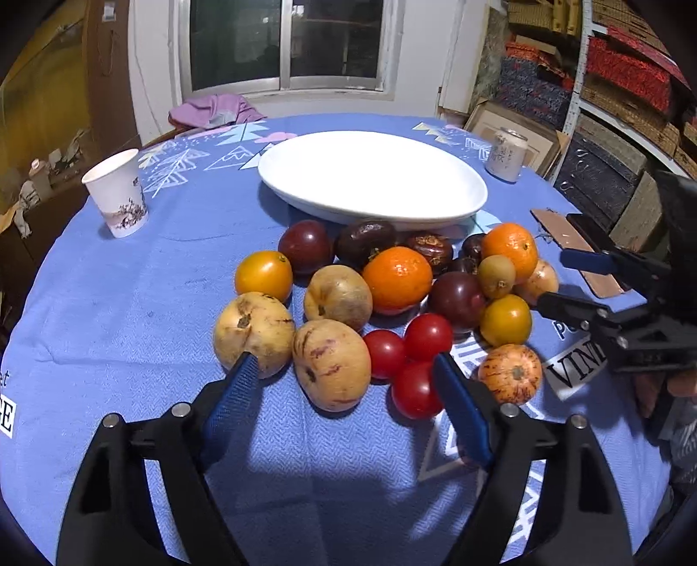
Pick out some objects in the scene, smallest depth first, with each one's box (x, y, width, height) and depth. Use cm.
- red cherry tomato: [391, 361, 52, 58], 11.7 cm
- red cherry tomato: [364, 330, 42, 50], 13.5 cm
- red cherry tomato: [404, 313, 49, 48], 13.8 cm
- yellow cherry tomato: [480, 294, 52, 53], 14.4 cm
- small brown kiwi: [477, 255, 39, 44], 14.7 cm
- dark brown wrinkled fruit: [428, 272, 58, 62], 14.9 cm
- yellow cherry tomato: [234, 250, 59, 52], 15.4 cm
- dark brown wrinkled fruit: [278, 219, 56, 56], 17.0 cm
- dark brown wrinkled fruit: [335, 220, 62, 49], 17.4 cm
- dark brown wrinkled fruit: [447, 257, 31, 18], 18.6 cm
- dark brown wrinkled fruit: [405, 232, 48, 44], 19.8 cm
- dark brown wrinkled fruit: [458, 233, 27, 33], 20.5 cm
- white oval plate: [258, 131, 229, 99], 30.1 cm
- white beverage can: [485, 128, 43, 55], 34.1 cm
- purple cloth: [169, 94, 96, 35], 81.2 cm

